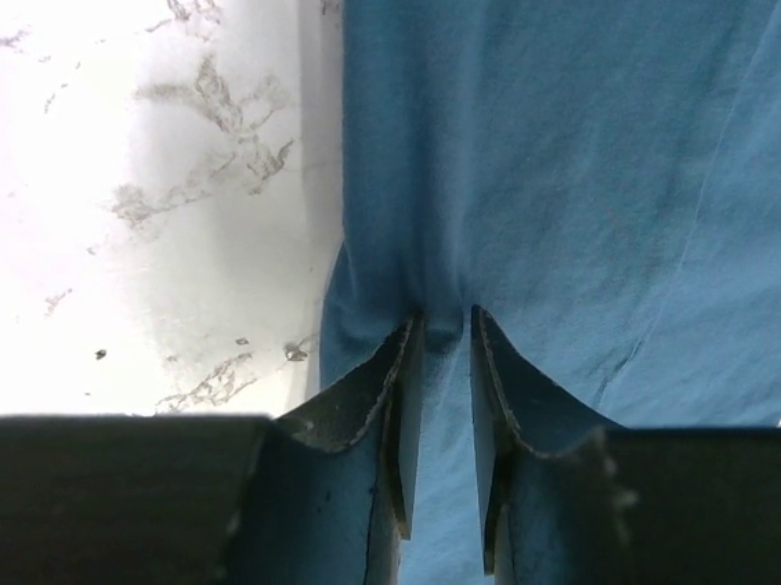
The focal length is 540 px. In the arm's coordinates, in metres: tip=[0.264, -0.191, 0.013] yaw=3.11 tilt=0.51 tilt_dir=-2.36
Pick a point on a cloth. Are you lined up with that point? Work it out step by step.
Cloth: at (615, 125)
Going straight down, the gripper lands at: (442, 320)
Gap right in the image ≈ 0.048 m
Gap up in the image ≈ 0.051 m
Image right, in the arm's axes = (cos(yaw), sin(yaw)) = (cos(3.11), sin(3.11)) = (-1.000, 0.032)
Image up, in the arm's axes = (-sin(yaw), cos(yaw)) = (-0.032, -1.000)
Move = gap right × image right + gap up × image up = 0.048 × (-1.000, 0.032) + 0.051 × (-0.032, -1.000) = (-0.050, -0.049) m
Target = tip + move = (0.264, -0.191) + (-0.050, -0.049) = (0.214, -0.240) m
Distance to move = √((-0.050)² + (-0.049)²) = 0.070 m
Lined up (within 0.02 m)? 0.070 ≥ 0.02, so no
